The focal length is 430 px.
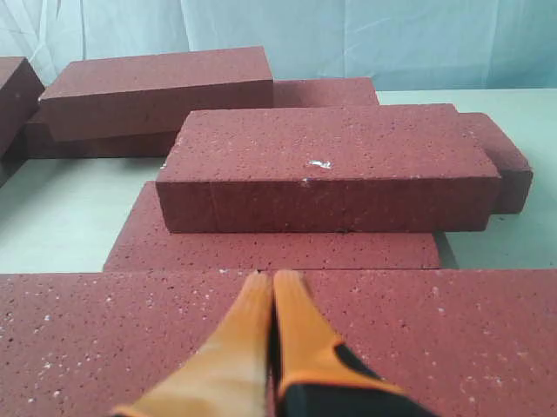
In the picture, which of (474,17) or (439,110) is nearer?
(439,110)

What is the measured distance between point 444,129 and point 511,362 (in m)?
0.177

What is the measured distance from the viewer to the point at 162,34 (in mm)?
687

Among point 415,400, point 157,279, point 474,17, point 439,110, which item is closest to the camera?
point 415,400

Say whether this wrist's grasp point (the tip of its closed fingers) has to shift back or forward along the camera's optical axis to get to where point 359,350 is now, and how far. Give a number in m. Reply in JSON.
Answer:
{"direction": "forward", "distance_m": 0.119}

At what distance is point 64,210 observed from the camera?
44.2cm

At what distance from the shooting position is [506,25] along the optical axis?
0.640 metres

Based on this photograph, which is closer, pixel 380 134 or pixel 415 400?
pixel 415 400

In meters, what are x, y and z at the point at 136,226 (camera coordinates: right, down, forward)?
(-0.110, 0.028, 0.337)

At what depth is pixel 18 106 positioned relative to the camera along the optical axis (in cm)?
49.6

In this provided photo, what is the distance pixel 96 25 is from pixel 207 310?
0.596 meters

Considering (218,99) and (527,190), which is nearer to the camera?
(527,190)

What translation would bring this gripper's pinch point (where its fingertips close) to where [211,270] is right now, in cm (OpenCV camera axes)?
(-4.4, 2.3, 17.1)

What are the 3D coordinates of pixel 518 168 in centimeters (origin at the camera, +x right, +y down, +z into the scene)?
(21.1, -1.9, 37.9)

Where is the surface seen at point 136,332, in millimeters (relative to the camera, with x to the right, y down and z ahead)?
(-83, 84, 254)

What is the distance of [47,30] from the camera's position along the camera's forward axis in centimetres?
70.4

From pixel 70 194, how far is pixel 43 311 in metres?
0.221

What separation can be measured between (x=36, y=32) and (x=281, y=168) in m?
0.615

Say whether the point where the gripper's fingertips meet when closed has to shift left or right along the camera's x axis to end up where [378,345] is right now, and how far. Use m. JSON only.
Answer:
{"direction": "right", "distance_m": 0.057}

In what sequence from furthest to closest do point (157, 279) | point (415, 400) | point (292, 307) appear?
point (157, 279) → point (415, 400) → point (292, 307)

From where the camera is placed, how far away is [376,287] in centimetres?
27.4

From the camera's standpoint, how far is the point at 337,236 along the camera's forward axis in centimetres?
31.5

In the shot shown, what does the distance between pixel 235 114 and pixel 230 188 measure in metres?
0.107

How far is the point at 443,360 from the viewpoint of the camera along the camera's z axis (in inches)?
9.18

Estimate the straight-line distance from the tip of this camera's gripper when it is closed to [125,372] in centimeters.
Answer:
15.5

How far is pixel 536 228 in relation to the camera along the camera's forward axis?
0.389m
